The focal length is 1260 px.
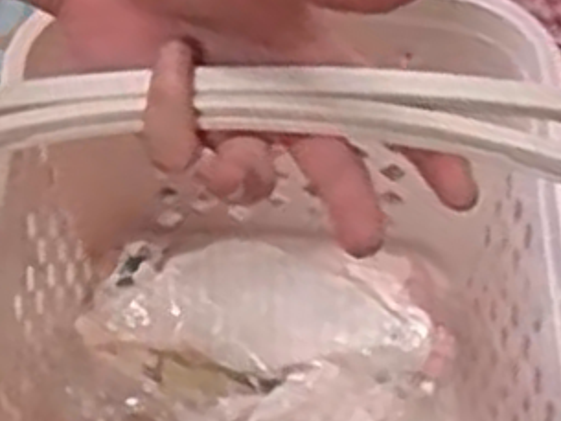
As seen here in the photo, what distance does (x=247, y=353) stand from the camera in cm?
68.5

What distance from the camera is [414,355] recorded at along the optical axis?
27.90 inches

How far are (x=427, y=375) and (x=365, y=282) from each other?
0.06m

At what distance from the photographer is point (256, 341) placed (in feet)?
2.24

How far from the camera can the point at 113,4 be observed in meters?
0.43

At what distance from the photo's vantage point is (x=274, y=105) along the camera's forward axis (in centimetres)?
43.1

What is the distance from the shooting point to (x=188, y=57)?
1.422ft

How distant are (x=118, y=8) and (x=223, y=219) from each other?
0.38 meters

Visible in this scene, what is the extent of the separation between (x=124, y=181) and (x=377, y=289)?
18.0 cm

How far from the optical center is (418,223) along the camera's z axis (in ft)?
2.67

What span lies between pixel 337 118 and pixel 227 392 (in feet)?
0.97

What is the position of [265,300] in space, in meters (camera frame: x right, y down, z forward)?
(-0.008, 0.050, 0.706)

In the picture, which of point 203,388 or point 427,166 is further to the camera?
point 203,388

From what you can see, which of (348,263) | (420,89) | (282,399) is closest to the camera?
(420,89)

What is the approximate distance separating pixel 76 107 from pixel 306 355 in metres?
0.28

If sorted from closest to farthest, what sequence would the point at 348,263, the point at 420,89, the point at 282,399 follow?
the point at 420,89 < the point at 282,399 < the point at 348,263

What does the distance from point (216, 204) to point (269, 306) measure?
11.7 centimetres

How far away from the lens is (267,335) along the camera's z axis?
2.252ft

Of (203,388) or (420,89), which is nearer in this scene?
(420,89)

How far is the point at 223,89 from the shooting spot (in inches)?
17.06

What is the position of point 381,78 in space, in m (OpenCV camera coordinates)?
(0.034, -0.045, 0.428)

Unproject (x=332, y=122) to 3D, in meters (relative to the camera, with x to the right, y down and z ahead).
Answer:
(0.017, -0.030, 0.430)

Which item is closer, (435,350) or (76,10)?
(76,10)
